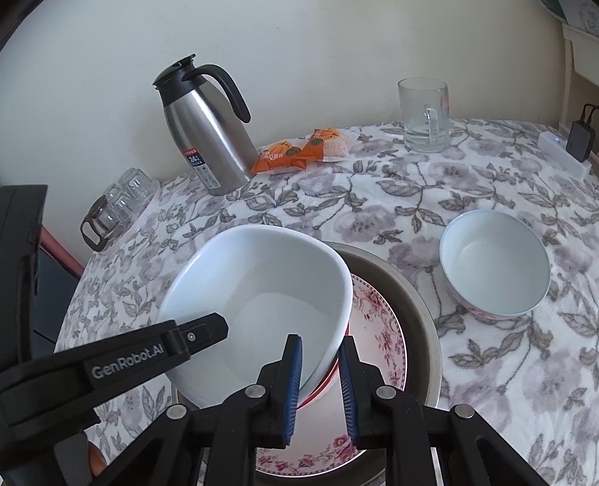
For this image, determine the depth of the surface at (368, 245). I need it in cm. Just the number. 29.4
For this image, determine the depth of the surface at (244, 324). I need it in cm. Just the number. 17.0
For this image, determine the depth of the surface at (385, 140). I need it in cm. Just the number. 42.8
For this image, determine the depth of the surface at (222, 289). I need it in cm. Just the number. 17.2
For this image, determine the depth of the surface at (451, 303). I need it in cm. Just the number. 21.5
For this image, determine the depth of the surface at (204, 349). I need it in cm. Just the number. 14.3
